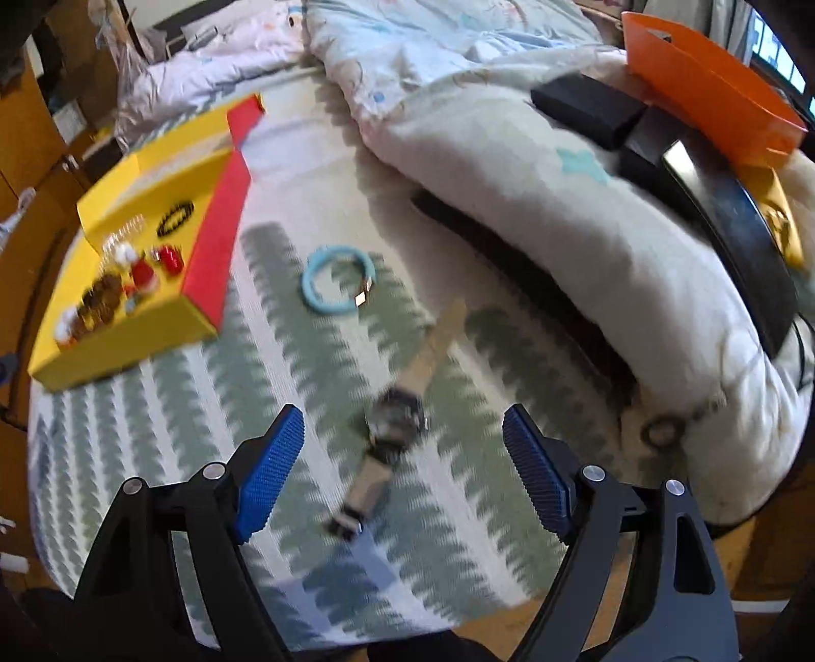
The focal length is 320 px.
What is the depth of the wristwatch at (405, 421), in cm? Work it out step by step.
True size ~ 3.3 cm
Endpoints: (375, 402), (423, 432)
Apparent size = sqrt((423 - 375)**2 + (432 - 402)**2) = 57 px
Depth = focal length * true size / apparent size = 320 * 3.3 / 57 = 18.5 cm
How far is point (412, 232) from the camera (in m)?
0.294
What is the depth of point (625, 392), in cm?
20.4
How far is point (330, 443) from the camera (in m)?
0.195
